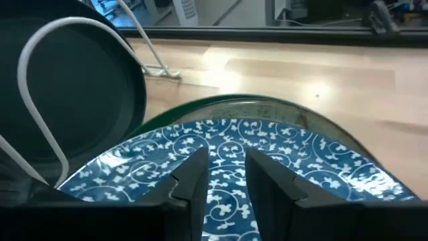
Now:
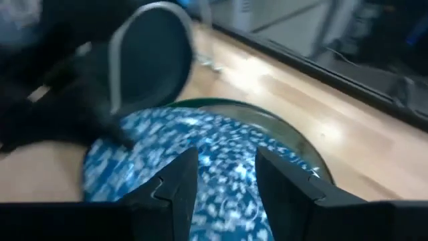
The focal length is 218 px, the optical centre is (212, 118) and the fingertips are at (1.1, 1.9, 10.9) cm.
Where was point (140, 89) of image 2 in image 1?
[90, 133]
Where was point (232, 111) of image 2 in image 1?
[207, 112]
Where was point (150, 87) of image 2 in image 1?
[104, 124]
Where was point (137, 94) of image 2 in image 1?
[87, 141]
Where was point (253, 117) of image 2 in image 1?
[235, 109]
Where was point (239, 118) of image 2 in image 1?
[221, 116]
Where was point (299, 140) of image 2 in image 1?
[298, 114]
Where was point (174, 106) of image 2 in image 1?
[140, 132]
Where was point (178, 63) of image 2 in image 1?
[127, 84]
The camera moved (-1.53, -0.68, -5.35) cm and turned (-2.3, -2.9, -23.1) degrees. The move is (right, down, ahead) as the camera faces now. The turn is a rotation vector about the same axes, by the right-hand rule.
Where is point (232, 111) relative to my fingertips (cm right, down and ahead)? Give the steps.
Same point in image 1: (207, 112)
Lens distortion: small
With the camera's turn undone = (207, 112) rotated by (2.3, 2.9, 23.1) degrees = (222, 104)
Disparity in x = 222 - 232 = -10 px
Pixels from centre = 222 - 212 = 10 px
Depth = (focal length * move right - pixels from centre * move ahead) / disparity = (218 * (-1.53) - 10 * (-5.35)) / (-10) = (-333.54 - (-53.5)) / (-10) = -280.04 / (-10) = 28.0 cm
Right of the camera = (x - centre x) * depth / focal length = (232 - 212) * 28.0 / 218 = 2.6 cm
Down from the camera = (y - centre y) * depth / focal length = (111 - 118) * 28.0 / 218 = -0.9 cm
Offset = (right, down, depth) - fingertips = (2.6, -0.9, 28.0) - (1.1, 1.9, 10.9) = (1.5, -2.8, 17.1) cm
Between the fingers? no
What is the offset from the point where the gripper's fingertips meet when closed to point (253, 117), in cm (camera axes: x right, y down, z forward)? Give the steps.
Same point in image 1: (235, 109)
Lens distortion: small
With the camera's turn undone = (235, 109) rotated by (2.3, 2.9, 23.1) degrees = (249, 112)
Disparity in y = 112 - 117 = -5 px, too small to triangulate
Depth ~ 28.2 cm
Right of the camera = (x - centre x) * depth / focal length = (253 - 212) * 28.2 / 218 = 5.3 cm
Down from the camera = (y - centre y) * depth / focal length = (117 - 118) * 28.2 / 218 = -0.1 cm
Offset = (right, down, depth) - fingertips = (5.3, -0.1, 28.2) - (1.1, 1.9, 10.9) = (4.2, -2.0, 17.3) cm
Between the fingers? no
